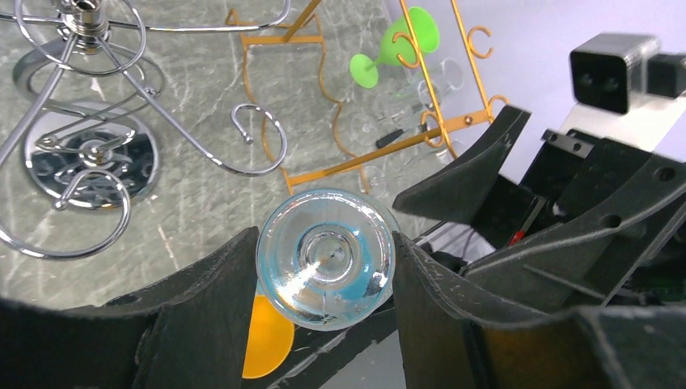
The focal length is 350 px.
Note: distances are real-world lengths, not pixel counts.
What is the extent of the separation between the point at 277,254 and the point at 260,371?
0.29m

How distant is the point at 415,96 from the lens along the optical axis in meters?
0.62

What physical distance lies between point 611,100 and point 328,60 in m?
0.55

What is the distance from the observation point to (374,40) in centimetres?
76.7

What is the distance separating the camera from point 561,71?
62.1cm

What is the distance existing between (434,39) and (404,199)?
49.1 cm

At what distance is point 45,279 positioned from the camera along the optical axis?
0.40 meters

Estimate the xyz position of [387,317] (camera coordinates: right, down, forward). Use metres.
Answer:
(0.088, 0.231, 0.671)

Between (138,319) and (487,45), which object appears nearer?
(138,319)

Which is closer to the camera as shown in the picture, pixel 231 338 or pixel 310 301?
pixel 231 338

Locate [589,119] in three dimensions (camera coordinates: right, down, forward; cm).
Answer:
(16.6, -5.2, 23.2)

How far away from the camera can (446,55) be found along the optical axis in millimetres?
779

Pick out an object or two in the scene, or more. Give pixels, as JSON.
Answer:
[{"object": "green cup", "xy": [405, 41]}, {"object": "gold wire stand", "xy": [340, 168]}]

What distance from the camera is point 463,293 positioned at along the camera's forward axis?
0.08m

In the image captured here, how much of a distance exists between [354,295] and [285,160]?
0.49 m

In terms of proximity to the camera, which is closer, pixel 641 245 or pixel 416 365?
pixel 416 365

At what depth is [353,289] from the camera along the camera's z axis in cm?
13.8

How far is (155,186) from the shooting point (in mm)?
482
